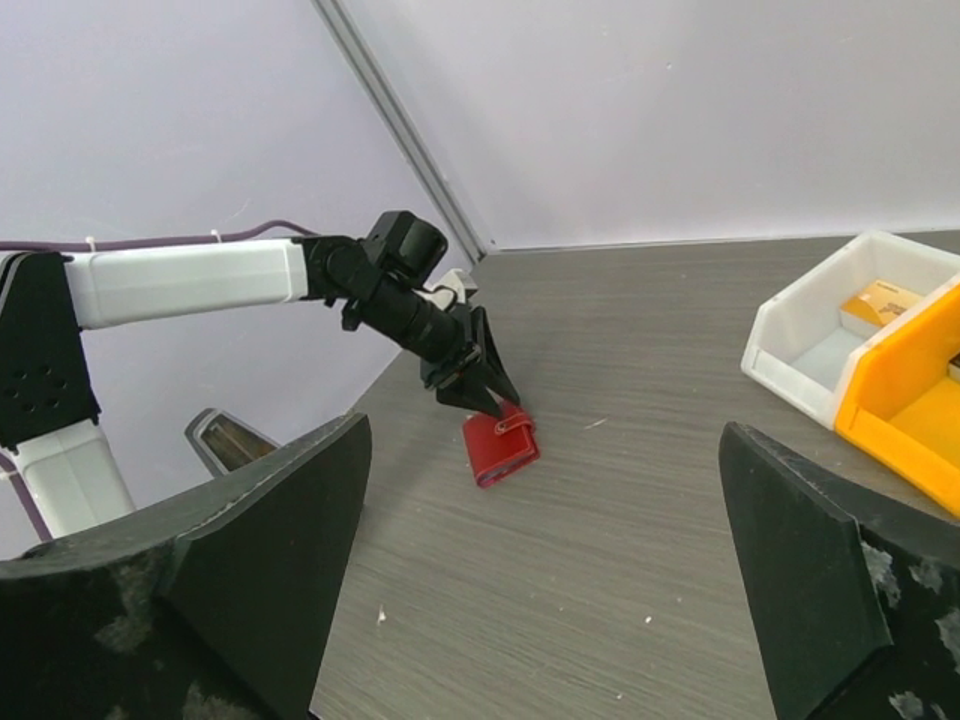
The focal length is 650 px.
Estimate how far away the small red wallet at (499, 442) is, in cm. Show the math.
Physical span ~ 7.8 cm
Edge pixels: (469, 456), (532, 428)
Apparent span = sqrt((532 - 469)**2 + (456 - 428)**2) = 69 px
Distance = focal length * physical span / apparent span = 650 * 7.8 / 69 = 73.5 cm
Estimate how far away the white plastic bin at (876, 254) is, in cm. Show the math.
Physical span ~ 18.8 cm
Edge pixels: (775, 392), (910, 241)
Apparent span = sqrt((910 - 775)**2 + (392 - 241)**2) = 203 px
Distance = focal length * physical span / apparent span = 650 * 18.8 / 203 = 60.2 cm
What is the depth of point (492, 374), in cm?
69.8
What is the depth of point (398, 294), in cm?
65.0
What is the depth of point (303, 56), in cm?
93.8
